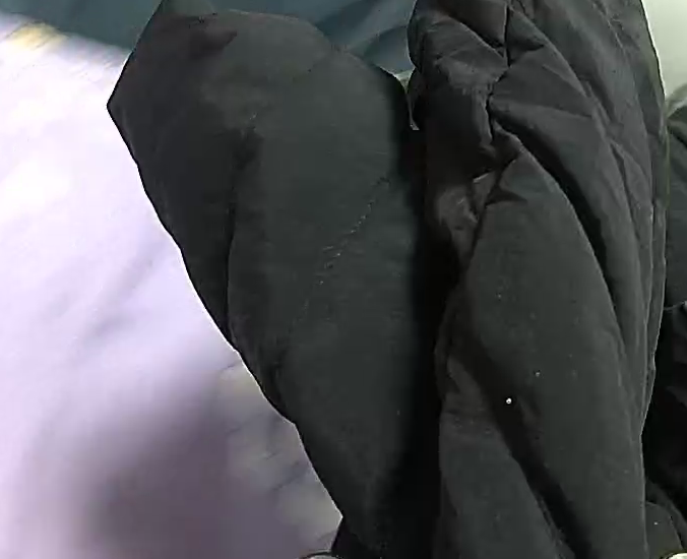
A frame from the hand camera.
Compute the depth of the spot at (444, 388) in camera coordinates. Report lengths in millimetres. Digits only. 72
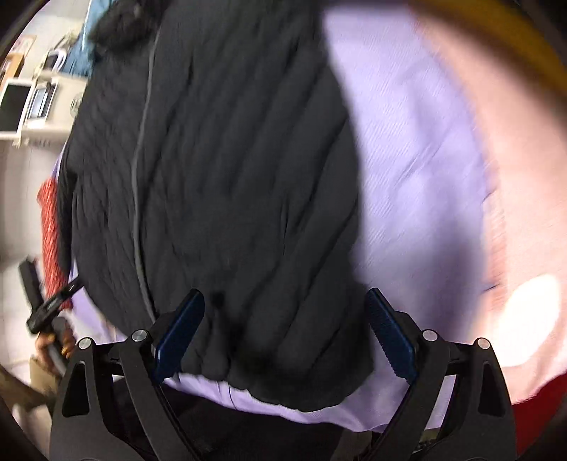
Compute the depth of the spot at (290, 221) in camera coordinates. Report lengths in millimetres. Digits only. 119
